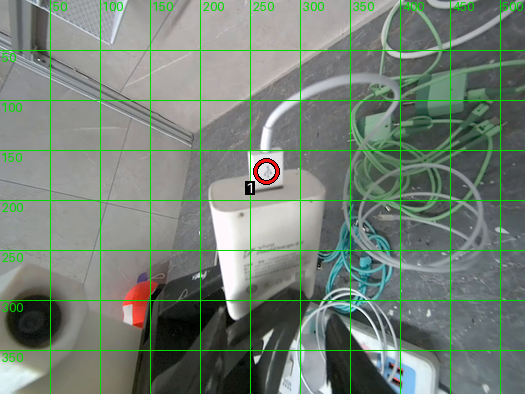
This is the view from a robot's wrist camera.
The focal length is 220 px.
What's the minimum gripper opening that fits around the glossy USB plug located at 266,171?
1.4 centimetres
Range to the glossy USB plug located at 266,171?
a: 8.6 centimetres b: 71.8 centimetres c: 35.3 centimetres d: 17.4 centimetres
a: 8.6 centimetres
